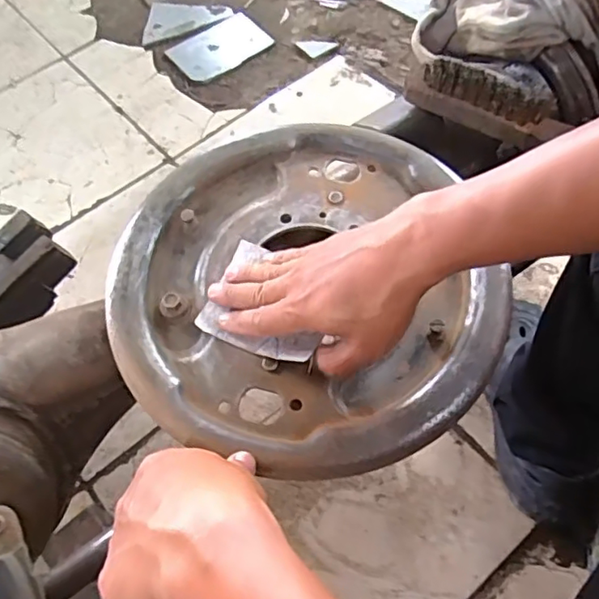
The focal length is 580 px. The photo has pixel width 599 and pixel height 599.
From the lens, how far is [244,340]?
426 mm

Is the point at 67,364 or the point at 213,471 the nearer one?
the point at 213,471

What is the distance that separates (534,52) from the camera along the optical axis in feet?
1.74

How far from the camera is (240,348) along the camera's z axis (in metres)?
0.43

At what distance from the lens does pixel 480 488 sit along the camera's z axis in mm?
691

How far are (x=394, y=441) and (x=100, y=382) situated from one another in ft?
0.77

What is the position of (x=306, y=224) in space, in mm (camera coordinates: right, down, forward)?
(6, -61, 475)

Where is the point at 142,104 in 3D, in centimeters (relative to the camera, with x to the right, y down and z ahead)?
(-29.0, -36.1, 107.4)

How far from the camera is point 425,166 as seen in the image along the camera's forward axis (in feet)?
1.58

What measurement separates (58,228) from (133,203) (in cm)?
12.4

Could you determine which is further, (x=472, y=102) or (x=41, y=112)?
(x=41, y=112)

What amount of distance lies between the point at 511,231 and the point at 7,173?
36.40 inches

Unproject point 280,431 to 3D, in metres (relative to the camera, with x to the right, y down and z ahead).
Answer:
(-0.013, 0.090, 0.396)

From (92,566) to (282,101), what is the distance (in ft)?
2.85

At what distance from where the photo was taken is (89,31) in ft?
3.86

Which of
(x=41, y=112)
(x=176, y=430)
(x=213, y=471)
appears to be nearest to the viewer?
(x=213, y=471)

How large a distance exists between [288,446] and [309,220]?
0.621 ft

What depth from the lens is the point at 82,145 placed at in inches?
40.24

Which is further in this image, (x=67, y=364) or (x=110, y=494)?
(x=110, y=494)

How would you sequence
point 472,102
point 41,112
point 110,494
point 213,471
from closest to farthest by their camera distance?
point 213,471
point 472,102
point 110,494
point 41,112

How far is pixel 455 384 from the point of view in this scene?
15.54 inches

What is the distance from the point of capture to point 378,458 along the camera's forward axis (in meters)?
0.38
